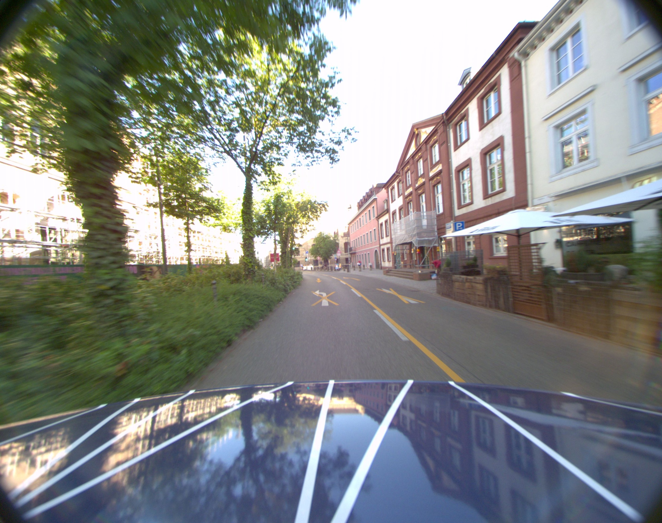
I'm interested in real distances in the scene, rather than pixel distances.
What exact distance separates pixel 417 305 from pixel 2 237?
26.2 meters

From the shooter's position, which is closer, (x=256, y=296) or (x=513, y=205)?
(x=256, y=296)

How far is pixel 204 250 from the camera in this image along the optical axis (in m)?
44.2

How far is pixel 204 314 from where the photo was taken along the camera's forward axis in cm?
470

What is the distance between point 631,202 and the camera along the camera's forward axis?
4082mm

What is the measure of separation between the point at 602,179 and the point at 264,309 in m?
11.6

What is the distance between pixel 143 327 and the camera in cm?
416

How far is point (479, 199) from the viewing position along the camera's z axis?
13333 millimetres

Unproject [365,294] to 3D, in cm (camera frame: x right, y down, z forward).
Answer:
(172, 158, 1218)

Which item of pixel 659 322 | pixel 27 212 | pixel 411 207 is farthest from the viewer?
pixel 411 207

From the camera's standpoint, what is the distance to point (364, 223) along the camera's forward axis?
143ft

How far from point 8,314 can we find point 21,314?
896mm

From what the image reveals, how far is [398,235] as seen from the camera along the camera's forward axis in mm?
21219

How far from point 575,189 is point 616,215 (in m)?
5.29

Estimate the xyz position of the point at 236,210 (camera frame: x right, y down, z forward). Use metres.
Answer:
(-8.68, -4.88, 21.10)

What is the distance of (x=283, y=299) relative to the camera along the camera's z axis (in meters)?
10.4

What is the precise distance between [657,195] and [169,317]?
9.31 meters

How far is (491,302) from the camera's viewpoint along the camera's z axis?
694 centimetres

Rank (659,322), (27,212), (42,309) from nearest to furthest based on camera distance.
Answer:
(659,322) < (42,309) < (27,212)

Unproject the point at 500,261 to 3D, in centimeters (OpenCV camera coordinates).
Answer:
(875, -13, 1211)

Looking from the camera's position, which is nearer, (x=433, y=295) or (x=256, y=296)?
(x=256, y=296)

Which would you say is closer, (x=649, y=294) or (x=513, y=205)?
(x=649, y=294)

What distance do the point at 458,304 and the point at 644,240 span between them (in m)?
5.24
